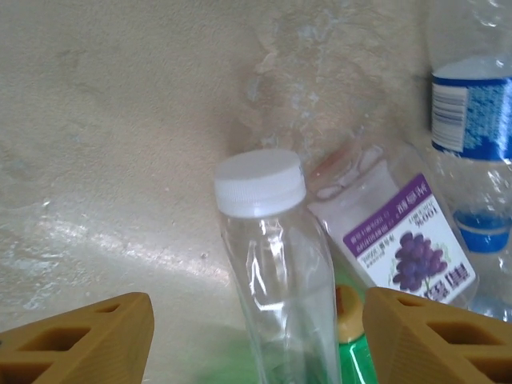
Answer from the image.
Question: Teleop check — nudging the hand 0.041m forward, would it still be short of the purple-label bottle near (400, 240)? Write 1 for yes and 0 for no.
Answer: 1

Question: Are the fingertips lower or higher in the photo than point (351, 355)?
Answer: higher

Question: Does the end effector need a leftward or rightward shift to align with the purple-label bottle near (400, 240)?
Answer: right

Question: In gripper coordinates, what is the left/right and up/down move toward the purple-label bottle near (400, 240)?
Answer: right: 0.077m, then down: 0.025m

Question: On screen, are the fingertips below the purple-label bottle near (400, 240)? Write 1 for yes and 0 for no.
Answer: 1

